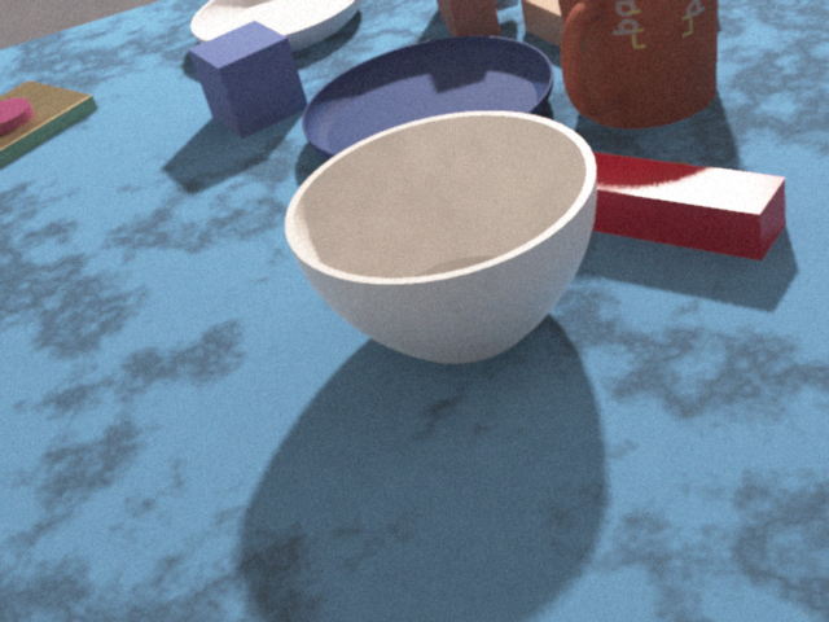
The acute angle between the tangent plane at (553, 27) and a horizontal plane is 90 degrees.
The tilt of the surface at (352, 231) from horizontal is 67 degrees.
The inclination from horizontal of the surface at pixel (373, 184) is 74 degrees.
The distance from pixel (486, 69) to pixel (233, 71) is 135 millimeters.
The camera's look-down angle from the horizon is 36 degrees.
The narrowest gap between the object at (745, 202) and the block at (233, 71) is 180 millimeters.
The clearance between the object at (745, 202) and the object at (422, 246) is 22 millimeters.
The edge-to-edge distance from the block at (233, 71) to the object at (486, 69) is 18 millimeters.
